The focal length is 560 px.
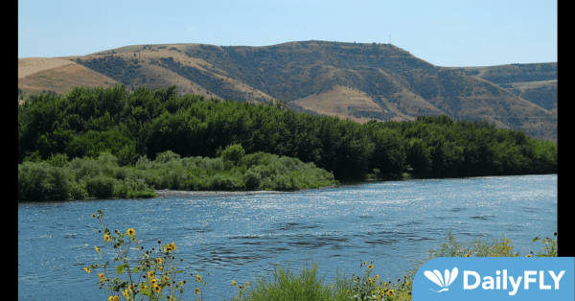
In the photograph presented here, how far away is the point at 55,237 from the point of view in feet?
88.1

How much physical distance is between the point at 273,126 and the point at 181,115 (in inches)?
504

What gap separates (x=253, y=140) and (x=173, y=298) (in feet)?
219

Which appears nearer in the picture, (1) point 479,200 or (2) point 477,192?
(1) point 479,200

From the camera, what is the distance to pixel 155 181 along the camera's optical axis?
180ft

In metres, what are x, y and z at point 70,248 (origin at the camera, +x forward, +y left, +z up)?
(24.08, 9.34, -4.23)

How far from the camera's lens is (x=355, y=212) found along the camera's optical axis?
39000 mm

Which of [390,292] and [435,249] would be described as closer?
[390,292]

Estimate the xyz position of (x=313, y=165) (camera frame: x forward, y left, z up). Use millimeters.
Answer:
(73500, -3460, -1950)

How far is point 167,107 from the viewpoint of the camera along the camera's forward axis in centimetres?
7906

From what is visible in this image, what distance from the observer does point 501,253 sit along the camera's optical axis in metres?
14.5

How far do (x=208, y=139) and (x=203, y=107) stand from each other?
23.5 ft

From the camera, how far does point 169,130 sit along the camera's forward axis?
70000 mm

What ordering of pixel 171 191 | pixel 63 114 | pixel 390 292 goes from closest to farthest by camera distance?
1. pixel 390 292
2. pixel 171 191
3. pixel 63 114

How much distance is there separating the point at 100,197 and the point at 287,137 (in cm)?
3582

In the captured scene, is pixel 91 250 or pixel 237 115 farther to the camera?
pixel 237 115

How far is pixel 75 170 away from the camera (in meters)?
49.5

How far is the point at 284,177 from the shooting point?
61.2 metres

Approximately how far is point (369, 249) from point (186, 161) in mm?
41746

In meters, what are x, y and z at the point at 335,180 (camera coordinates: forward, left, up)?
(76.12, -6.58, -4.11)

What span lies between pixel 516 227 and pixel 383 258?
12000 millimetres

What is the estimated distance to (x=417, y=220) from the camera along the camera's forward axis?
3406 centimetres

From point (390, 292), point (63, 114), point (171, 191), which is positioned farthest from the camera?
point (63, 114)
